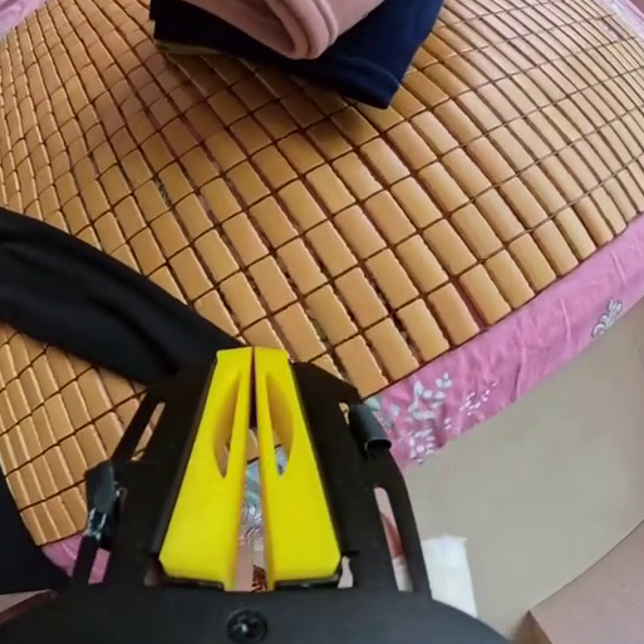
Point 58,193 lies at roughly 29 centimeters from the camera.
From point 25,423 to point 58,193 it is 24 centimeters.
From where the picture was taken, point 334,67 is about 21 centimeters away.
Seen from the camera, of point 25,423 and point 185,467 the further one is point 25,423.
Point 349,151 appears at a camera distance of 26 centimeters.
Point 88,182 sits 28 centimeters from the camera.
